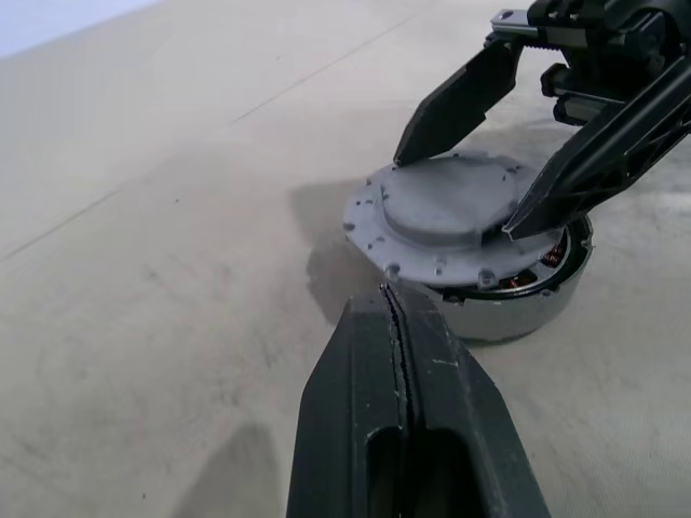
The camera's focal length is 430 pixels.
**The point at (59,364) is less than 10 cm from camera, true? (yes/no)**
no

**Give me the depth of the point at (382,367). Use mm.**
Depth: 64 mm.

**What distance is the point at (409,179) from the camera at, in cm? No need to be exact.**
Maybe 19 cm.

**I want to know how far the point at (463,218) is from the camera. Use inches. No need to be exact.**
It's 6 in away.

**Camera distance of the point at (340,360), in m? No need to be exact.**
About 0.07 m from the camera.

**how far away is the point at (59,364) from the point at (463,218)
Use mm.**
Close to 189 mm.

